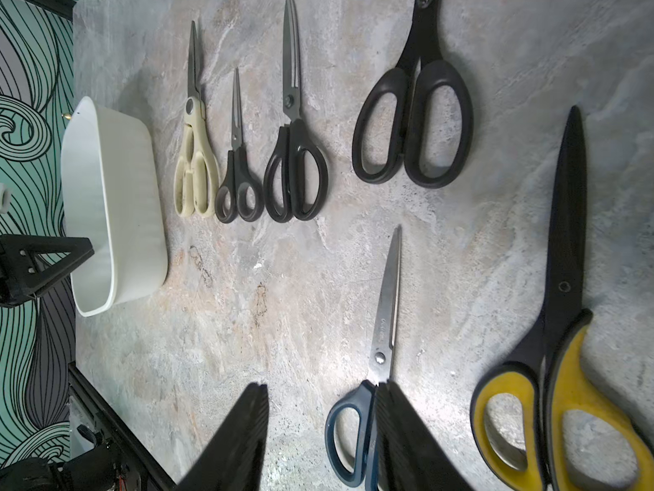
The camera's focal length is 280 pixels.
Aiming the tool tip at the blue-handled scissors at (360,401) without moving forward requires three centimetres to the right and nine centimetres down.
The Euclidean distance from the gripper fingertips to the yellow-black scissors at (539,374) is eleven centimetres.
The left/right gap between the gripper fingers and the small black scissors at (293,144) measures two centimetres to the left.
Judging by the wrist camera, the tool tip reaches alignment with the small black scissors at (293,144) by moving up.
Along the gripper's pointing direction, the small black scissors at (293,144) lies ahead of the fingertips by sixteen centimetres.
